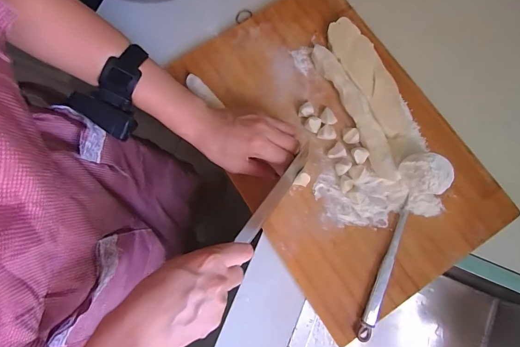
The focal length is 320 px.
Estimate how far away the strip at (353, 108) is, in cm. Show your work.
Opposite edges: (319, 44), (395, 180)
Actual size ≈ 22.4 cm
Apparent size = sqrt((395 - 319)^2 + (180 - 44)^2) = 156 px
Depth = focal length * actual size / apparent size = 320 * 22.4 / 156 = 45.9 cm
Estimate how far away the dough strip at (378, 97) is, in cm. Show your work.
Opposite edges: (337, 20), (414, 154)
Actual size ≈ 22.6 cm
Apparent size = sqrt((414 - 337)^2 + (154 - 20)^2) = 155 px
Depth = focal length * actual size / apparent size = 320 * 22.6 / 155 = 46.7 cm
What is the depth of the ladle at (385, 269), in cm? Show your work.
Opposite edges: (448, 159), (357, 333)
Actual size ≈ 24.8 cm
Apparent size = sqrt((448 - 357)^2 + (333 - 159)^2) = 196 px
Depth = focal length * actual size / apparent size = 320 * 24.8 / 196 = 40.5 cm
